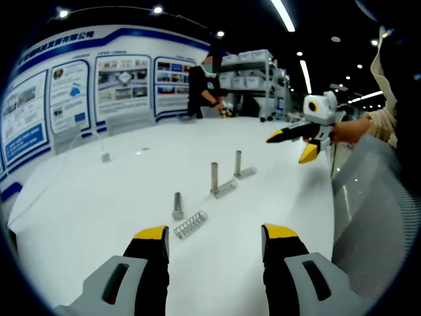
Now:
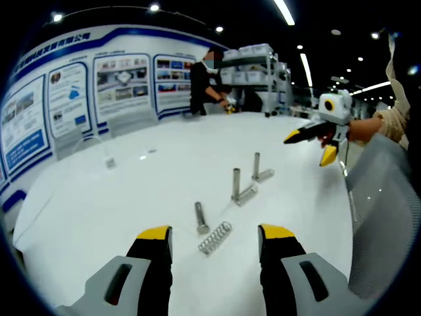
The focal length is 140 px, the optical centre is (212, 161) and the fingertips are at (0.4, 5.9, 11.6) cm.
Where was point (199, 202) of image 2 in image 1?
[179, 192]
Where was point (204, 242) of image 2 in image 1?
[180, 227]
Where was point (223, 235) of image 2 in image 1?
[198, 223]
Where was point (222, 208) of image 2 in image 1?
[201, 199]
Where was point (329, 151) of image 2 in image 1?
[310, 149]
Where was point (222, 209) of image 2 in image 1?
[200, 200]
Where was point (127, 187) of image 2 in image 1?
[119, 179]
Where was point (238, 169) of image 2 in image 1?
[216, 163]
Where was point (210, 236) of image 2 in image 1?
[186, 222]
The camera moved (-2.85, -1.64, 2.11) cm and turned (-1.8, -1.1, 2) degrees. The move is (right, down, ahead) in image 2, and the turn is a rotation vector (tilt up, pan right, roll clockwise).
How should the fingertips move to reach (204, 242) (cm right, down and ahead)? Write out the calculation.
Match in image 1: (180, 227)
Lens distortion: too large to triangulate
Depth ≈ 15.0 cm
Right of the camera ≈ -0.9 cm
Down from the camera ≈ 9.9 cm
From the fingertips = (right, down, depth) − fingertips = (-0.9, 9.9, 15.0) − (0.4, 5.9, 11.6) = (-1.3, 4.0, 3.4) cm
Would closing now pinch that exact spot? no
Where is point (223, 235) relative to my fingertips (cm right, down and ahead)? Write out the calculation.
Match in image 1: (198, 223)
Lens distortion: too large to triangulate
Depth ≈ 16.5 cm
Right of the camera ≈ 1.4 cm
Down from the camera ≈ 9.7 cm
From the fingertips = (right, down, depth) − fingertips = (1.4, 9.7, 16.5) − (0.4, 5.9, 11.6) = (1.0, 3.8, 4.9) cm
Would closing now pinch that exact spot? no
